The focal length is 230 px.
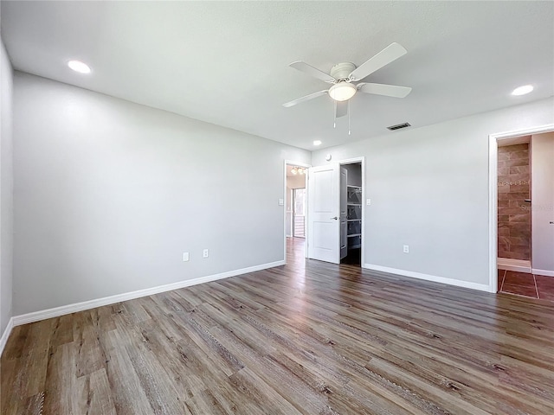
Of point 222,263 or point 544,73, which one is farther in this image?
point 222,263

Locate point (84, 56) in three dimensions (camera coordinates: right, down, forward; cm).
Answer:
(-174, -137, 206)

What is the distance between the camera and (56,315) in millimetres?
2455

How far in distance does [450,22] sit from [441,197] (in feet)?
8.77

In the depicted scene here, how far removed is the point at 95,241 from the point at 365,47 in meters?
3.45

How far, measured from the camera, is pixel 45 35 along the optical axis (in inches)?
71.6

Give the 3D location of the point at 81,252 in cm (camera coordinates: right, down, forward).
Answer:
(-223, 51, 261)

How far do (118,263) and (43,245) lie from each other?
0.71 m

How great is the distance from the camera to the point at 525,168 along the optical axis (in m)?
4.48

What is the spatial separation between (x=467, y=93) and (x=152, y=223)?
4.27 metres

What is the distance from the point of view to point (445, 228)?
3.58 metres

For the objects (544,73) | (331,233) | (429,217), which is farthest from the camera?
(331,233)

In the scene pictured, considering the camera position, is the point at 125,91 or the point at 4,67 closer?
the point at 4,67

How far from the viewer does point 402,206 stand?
404 centimetres

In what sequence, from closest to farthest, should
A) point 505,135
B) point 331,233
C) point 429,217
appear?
point 505,135, point 429,217, point 331,233

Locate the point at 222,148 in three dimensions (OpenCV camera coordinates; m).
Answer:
(-0.93, -1.00, 3.86)

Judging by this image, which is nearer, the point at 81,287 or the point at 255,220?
the point at 81,287

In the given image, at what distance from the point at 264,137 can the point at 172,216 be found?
228 cm

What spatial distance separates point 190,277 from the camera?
11.4 feet

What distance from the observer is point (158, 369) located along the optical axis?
1.66 m

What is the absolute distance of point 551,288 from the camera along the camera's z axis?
331 cm

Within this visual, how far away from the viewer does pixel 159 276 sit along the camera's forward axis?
3.18 m

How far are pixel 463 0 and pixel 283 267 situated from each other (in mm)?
4165
